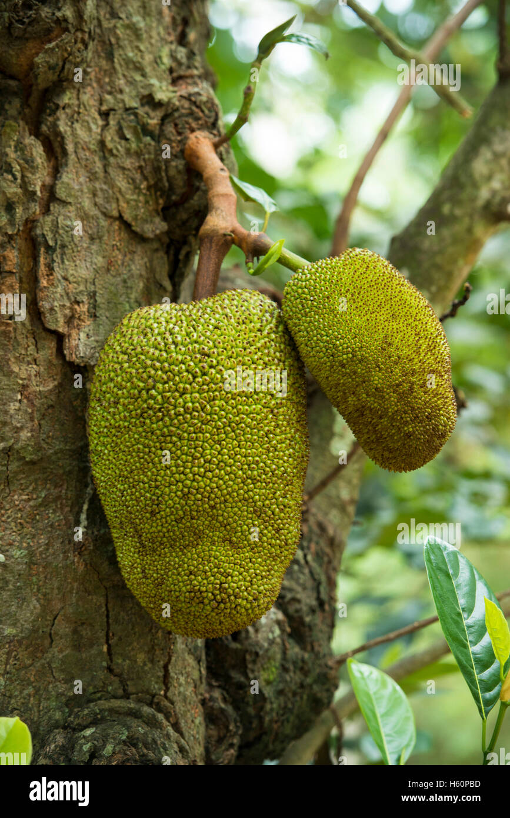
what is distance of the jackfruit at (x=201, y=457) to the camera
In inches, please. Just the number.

35.3

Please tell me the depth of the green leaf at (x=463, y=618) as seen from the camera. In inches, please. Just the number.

35.6

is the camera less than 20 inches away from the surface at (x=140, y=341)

No.

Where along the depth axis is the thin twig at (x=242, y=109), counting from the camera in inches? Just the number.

40.5

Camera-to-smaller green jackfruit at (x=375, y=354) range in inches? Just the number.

36.6

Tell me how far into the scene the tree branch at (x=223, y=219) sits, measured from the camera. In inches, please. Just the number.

40.2

